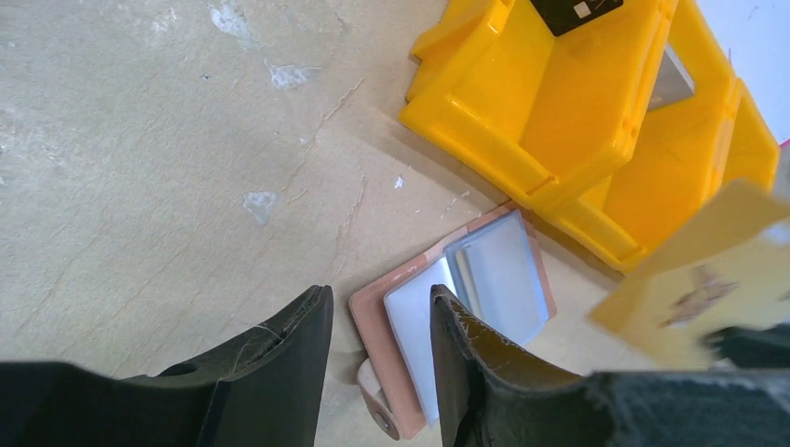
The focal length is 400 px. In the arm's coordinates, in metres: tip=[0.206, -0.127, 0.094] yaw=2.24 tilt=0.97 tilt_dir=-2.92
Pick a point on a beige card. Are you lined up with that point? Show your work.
Beige card: at (709, 284)
Where the gripper would land if lowered vertically: (303, 272)
Offset right in the picture ≈ 0.120 m
Offset up in the picture ≈ 0.002 m
Picture right, in the arm's axes = (cos(yaw), sin(yaw)) = (cos(2.24), sin(2.24)) = (-0.620, 0.784)
Picture up, in the arm's axes = (-sin(yaw), cos(yaw)) = (-0.784, -0.620)
Move = offset right * picture right + offset up * picture up = 0.120 * (-0.620, 0.784) + 0.002 * (-0.784, -0.620) = (-0.076, 0.093) m
New position = tip + move = (0.206, -0.127) + (-0.076, 0.093) = (0.130, -0.034) m
Length of the move = sqrt((-0.076)^2 + 0.093^2) = 0.120 m
Lined up (within 0.02 m)? 0.120 >= 0.02, so no
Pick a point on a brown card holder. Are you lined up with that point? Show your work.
Brown card holder: at (382, 374)
Where the gripper would land if lowered vertically: (303, 272)
Offset right in the picture ≈ 0.047 m
Offset up in the picture ≈ -0.064 m
Picture right, in the arm's axes = (cos(yaw), sin(yaw)) = (cos(2.24), sin(2.24)) = (-0.620, 0.784)
Picture up, in the arm's axes = (-sin(yaw), cos(yaw)) = (-0.784, -0.620)
Move = offset right * picture right + offset up * picture up = 0.047 * (-0.620, 0.784) + (-0.064) * (-0.784, -0.620) = (0.021, 0.077) m
New position = tip + move = (0.206, -0.127) + (0.021, 0.077) = (0.227, -0.050) m
Length of the move = sqrt(0.021^2 + 0.077^2) = 0.080 m
Lined up (within 0.02 m)? 0.080 >= 0.02, so no
